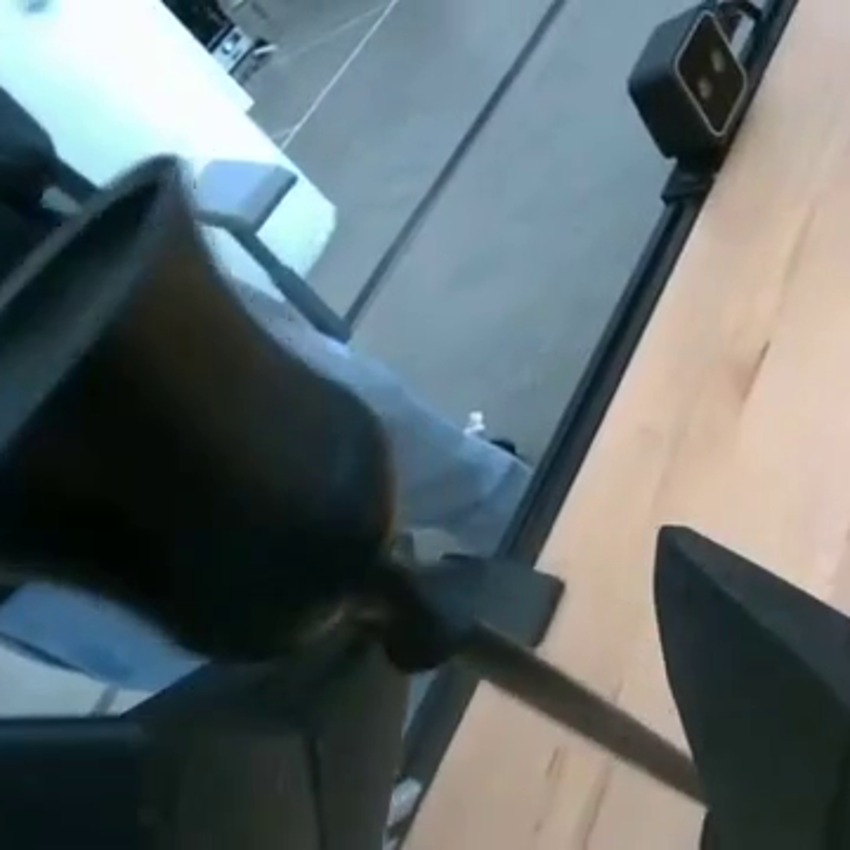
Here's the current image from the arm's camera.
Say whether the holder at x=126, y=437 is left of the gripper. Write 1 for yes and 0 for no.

1

